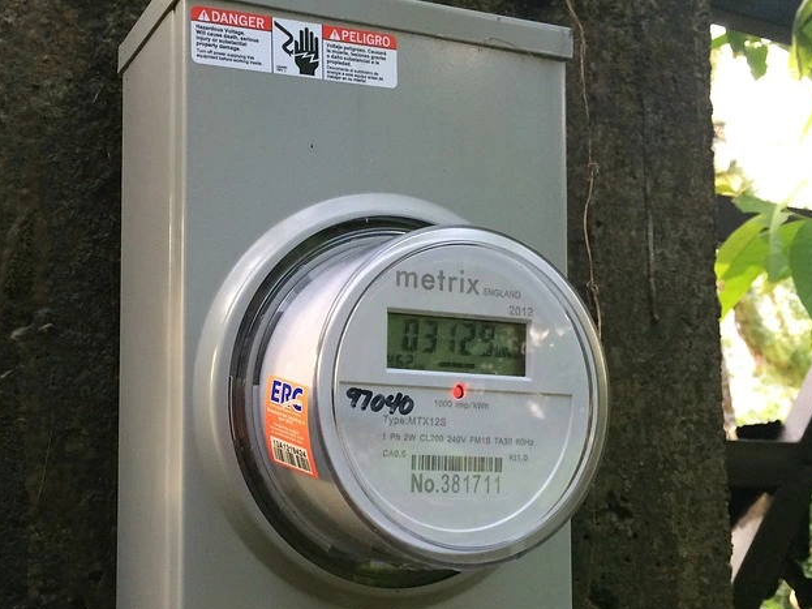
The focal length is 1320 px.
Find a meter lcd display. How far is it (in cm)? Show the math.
Pixel: (455, 344)
Edges: (387, 338), (525, 351)
Size in the image = sqrt((525 - 387)^2 + (351 - 338)^2) = 139 px
Actual size ≈ 6.3 cm
Depth = focal length * actual size / size in the image = 1320 * 6.3 / 139 = 59.8 cm
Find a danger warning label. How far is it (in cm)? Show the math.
Pixel: (293, 47)
Edges: (192, 31), (395, 63)
Size in the image = sqrt((395 - 192)^2 + (63 - 31)^2) = 206 px
Actual size ≈ 10.0 cm
Depth = focal length * actual size / size in the image = 1320 * 10.0 / 206 = 64.1 cm
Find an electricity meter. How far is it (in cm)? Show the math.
Pixel: (416, 402)
Edges: (231, 399), (604, 402)
Size in the image = sqrt((604 - 231)^2 + (402 - 399)^2) = 373 px
Actual size ≈ 16.8 cm
Depth = focal length * actual size / size in the image = 1320 * 16.8 / 373 = 59.5 cm
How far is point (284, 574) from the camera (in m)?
0.626
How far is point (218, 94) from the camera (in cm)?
62.5
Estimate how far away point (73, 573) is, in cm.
70.8
